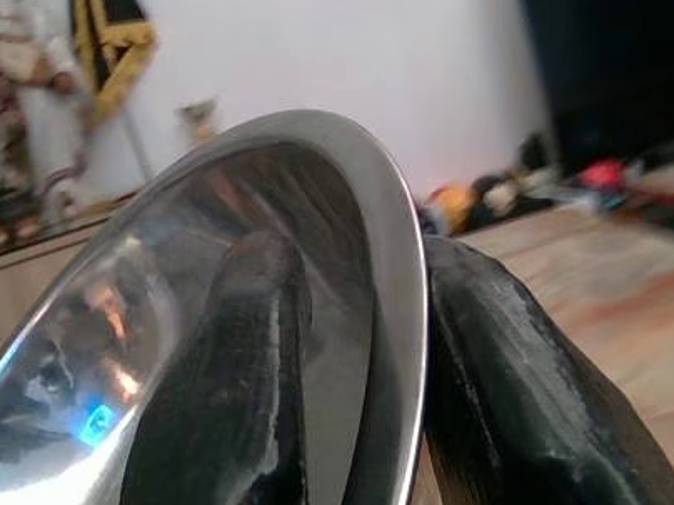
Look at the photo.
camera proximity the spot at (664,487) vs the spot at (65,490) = The spot at (664,487)
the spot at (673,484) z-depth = 65 millimetres
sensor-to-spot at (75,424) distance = 197 millimetres
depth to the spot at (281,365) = 66 millimetres
